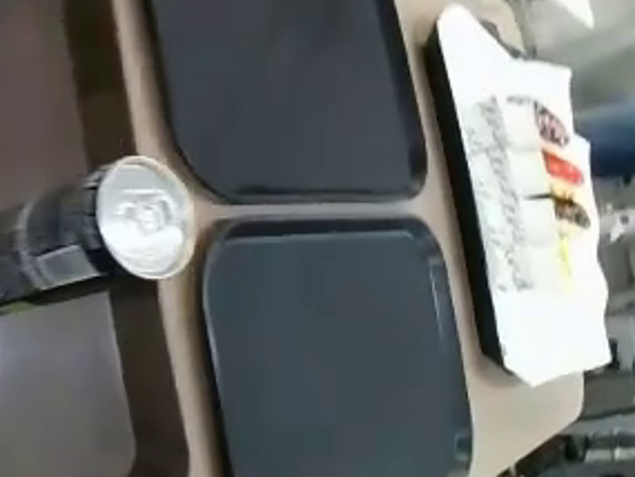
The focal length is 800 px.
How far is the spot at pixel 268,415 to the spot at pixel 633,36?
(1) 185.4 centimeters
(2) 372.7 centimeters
(2) 372.7 centimeters
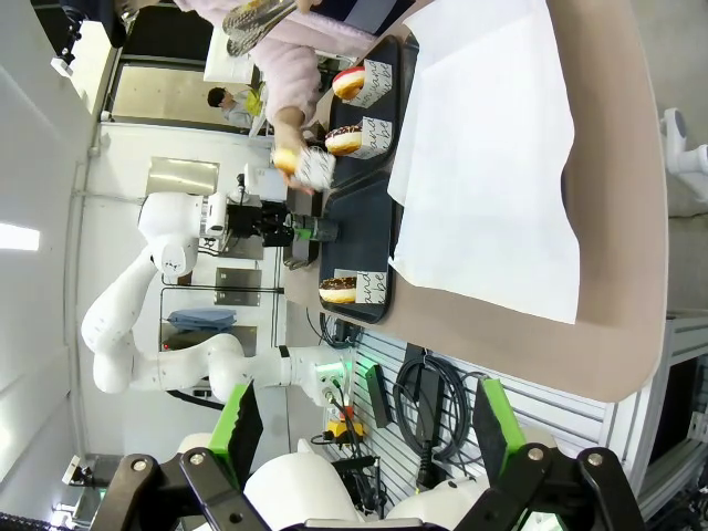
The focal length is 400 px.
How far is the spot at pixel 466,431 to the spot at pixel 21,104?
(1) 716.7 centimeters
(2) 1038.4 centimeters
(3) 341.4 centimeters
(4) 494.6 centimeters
(3) 341.4 centimeters
